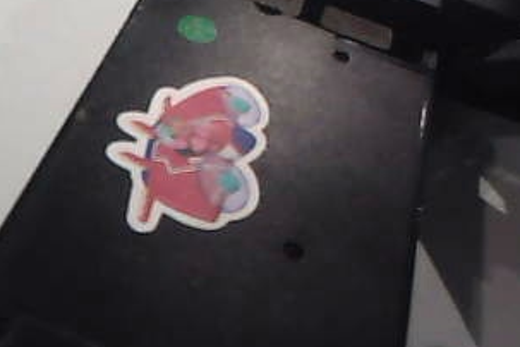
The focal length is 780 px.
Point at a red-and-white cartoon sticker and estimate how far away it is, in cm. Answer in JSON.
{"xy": [199, 136], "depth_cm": 17.2}
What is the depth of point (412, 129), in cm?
19.0
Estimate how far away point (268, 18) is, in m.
0.206
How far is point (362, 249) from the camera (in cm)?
16.2
